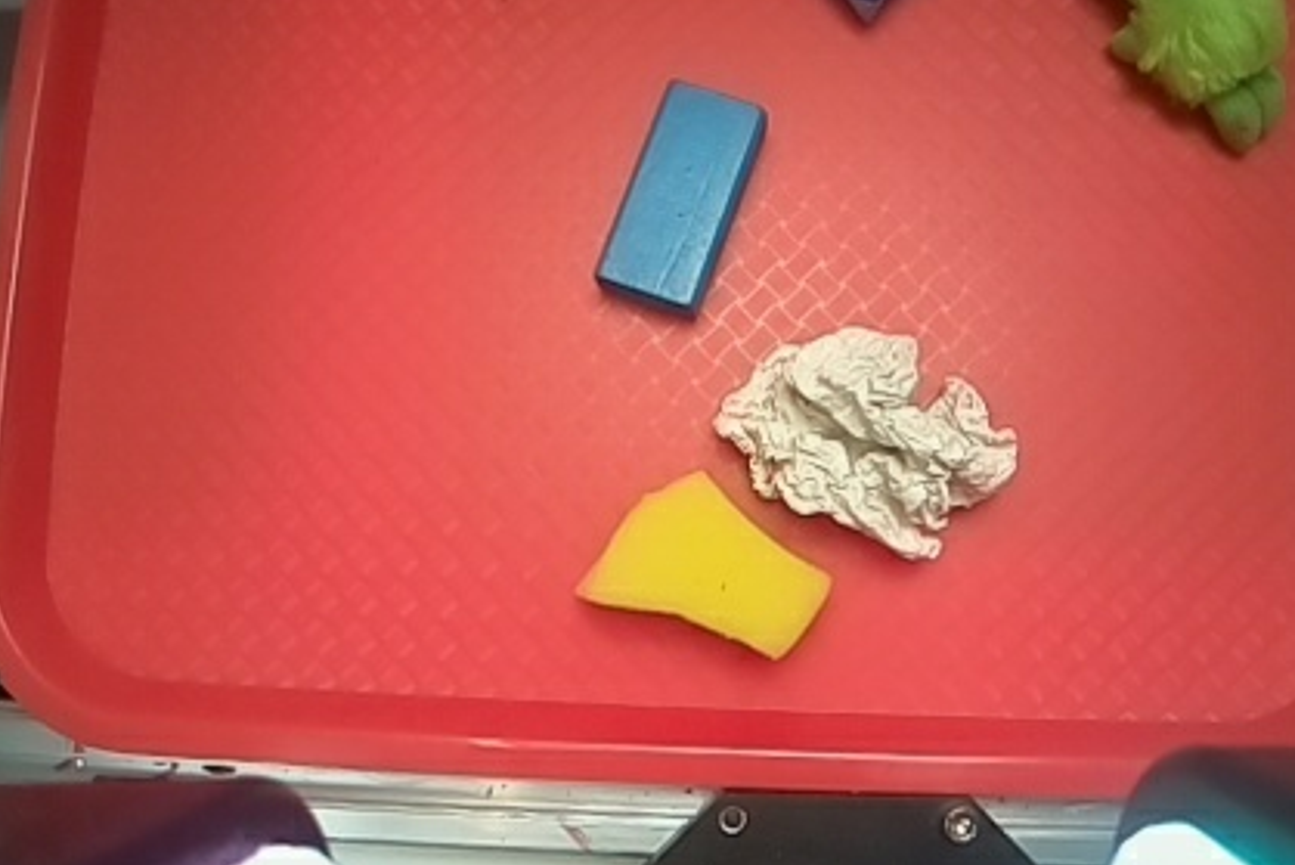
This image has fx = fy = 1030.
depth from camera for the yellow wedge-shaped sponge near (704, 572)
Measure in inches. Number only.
11.3
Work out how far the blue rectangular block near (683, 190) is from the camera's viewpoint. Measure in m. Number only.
0.298
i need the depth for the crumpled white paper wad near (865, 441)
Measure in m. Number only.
0.287
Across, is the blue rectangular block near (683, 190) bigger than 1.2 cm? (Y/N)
Y
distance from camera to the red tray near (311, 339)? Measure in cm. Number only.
30.8
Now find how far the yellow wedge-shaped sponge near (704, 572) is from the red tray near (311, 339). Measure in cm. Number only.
13.9
